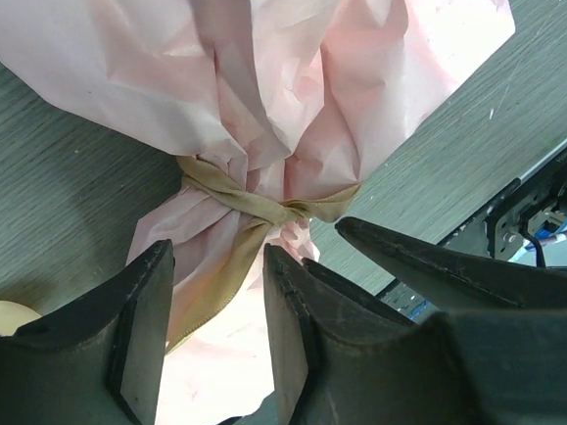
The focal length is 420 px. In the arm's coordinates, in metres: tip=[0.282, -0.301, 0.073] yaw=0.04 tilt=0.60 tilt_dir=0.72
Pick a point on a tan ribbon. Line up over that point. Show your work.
Tan ribbon: pixel (273, 213)
Going straight down, the gripper lands at: (208, 240)
Offset right in the picture ≈ 0.022 m
Offset up in the picture ≈ 0.010 m
Picture right, in the arm's axes = (cos(yaw), sin(yaw)) = (cos(0.04), sin(0.04)) = (0.999, 0.040)
Picture up, in the arm's axes = (-sin(yaw), cos(yaw)) = (-0.040, 0.999)
Move = offset right · picture right + offset up · picture up = 0.022 · (0.999, 0.040) + 0.010 · (-0.040, 0.999) = (0.022, 0.011) m
Goal = tip + move = (0.282, -0.301) + (0.022, 0.011) = (0.304, -0.290) m
Length of the move = √(0.022² + 0.011²) = 0.025 m
Already lined up (within 0.02 m)? 0.025 ≥ 0.02, so no
